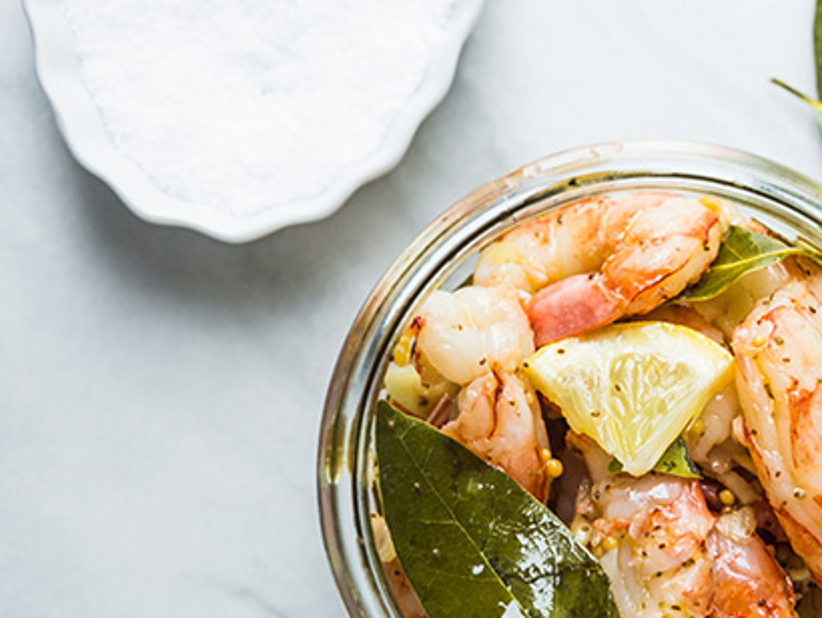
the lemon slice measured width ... 30 mm
